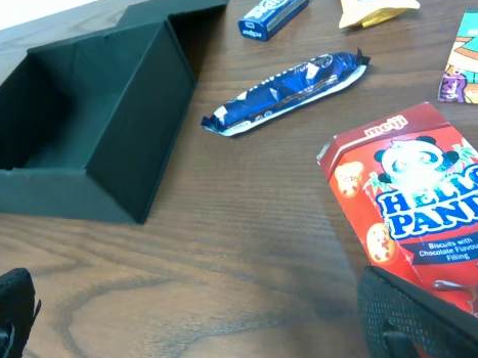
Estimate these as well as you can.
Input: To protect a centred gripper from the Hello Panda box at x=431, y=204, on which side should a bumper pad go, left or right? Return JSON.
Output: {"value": "right"}
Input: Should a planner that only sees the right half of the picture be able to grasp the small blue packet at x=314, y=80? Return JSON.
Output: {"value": "yes"}
